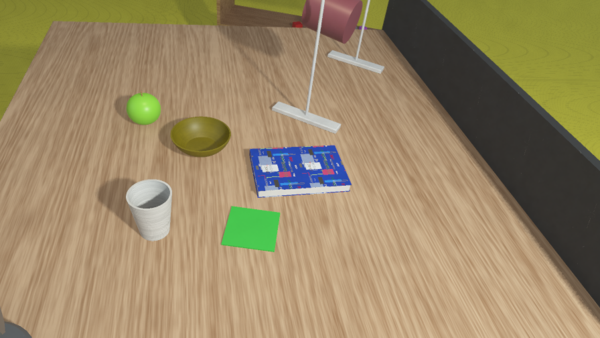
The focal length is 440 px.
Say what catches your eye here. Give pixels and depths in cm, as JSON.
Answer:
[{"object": "book", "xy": [298, 171], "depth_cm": 83.0}, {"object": "cup", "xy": [150, 198], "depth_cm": 69.4}, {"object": "bowl", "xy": [200, 136], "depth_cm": 89.7}, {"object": "tile", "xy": [251, 229], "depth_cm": 72.9}]

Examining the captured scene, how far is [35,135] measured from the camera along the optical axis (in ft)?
2.781

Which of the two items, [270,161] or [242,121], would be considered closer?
[270,161]

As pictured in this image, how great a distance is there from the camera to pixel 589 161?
0.697 m

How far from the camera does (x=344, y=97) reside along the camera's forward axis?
3.567 ft

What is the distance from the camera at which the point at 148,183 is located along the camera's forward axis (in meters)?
0.678

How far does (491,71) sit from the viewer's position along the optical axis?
91.8cm

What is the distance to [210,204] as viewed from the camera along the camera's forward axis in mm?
764

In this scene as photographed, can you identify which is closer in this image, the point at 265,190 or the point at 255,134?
the point at 265,190

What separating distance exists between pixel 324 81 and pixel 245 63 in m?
0.218

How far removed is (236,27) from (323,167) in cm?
68.5

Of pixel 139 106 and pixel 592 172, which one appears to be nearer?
pixel 592 172

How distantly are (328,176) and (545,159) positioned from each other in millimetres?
393

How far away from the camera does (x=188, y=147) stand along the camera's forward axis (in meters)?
0.866

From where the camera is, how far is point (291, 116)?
3.245 feet

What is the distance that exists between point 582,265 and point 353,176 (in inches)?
16.36

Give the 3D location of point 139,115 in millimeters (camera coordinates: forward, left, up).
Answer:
(872, 322, 108)

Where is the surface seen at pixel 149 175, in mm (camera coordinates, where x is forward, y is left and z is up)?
(801, 277, -12)
